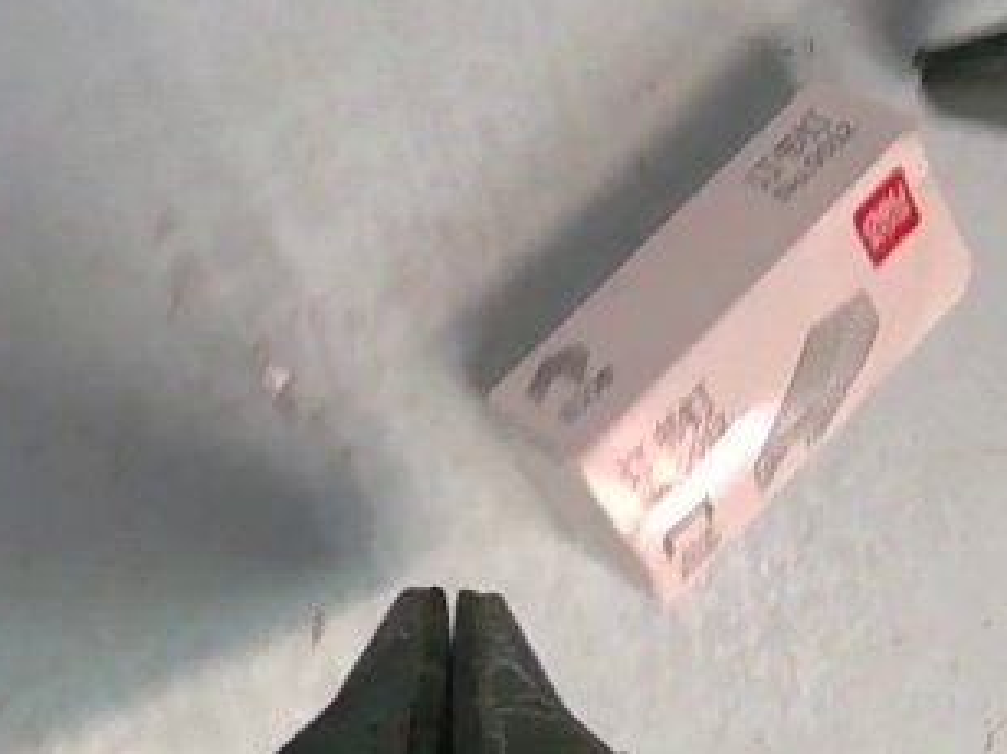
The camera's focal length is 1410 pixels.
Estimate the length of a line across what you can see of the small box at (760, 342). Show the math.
Real size: about 3.0 cm
Edge pixels: (656, 238), (839, 421)
Size in pixels = sqrt((839 - 656)^2 + (421 - 238)^2) = 259 px
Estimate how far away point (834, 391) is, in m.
0.159
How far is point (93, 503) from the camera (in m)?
0.134
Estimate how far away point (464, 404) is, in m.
0.155
